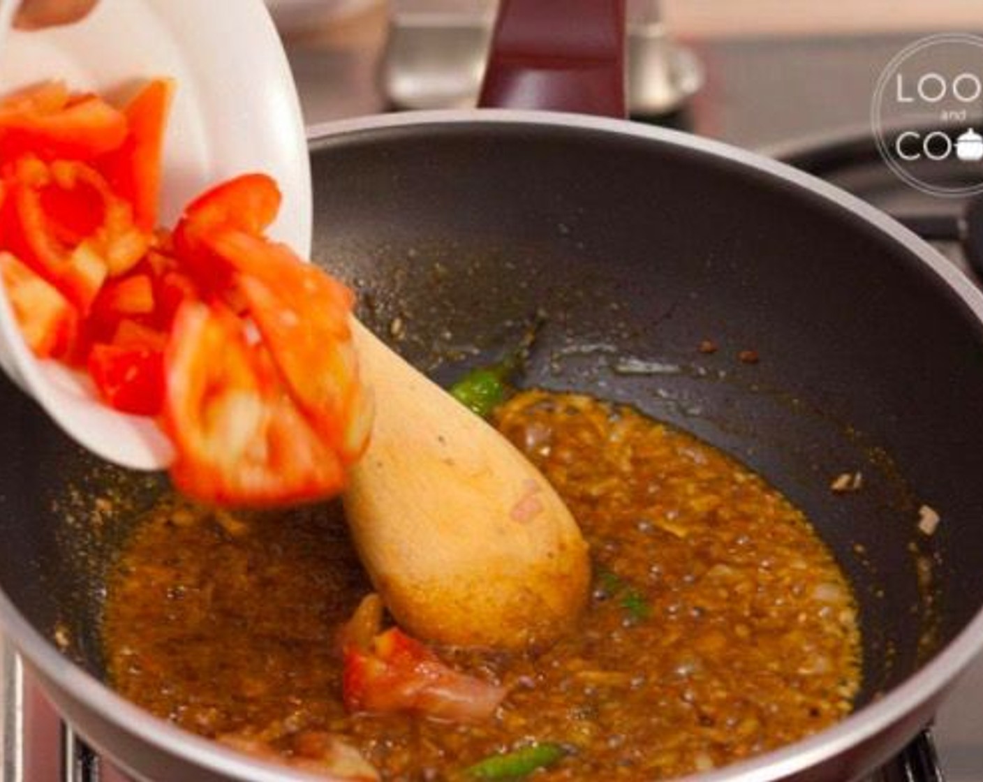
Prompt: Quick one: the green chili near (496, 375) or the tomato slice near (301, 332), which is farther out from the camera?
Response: The green chili

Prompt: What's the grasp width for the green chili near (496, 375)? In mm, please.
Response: About 9 millimetres

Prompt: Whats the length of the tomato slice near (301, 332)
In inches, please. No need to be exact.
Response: About 2 inches

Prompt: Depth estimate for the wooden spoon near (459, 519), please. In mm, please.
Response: About 696 millimetres

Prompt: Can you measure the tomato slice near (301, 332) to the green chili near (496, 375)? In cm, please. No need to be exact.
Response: About 17 centimetres

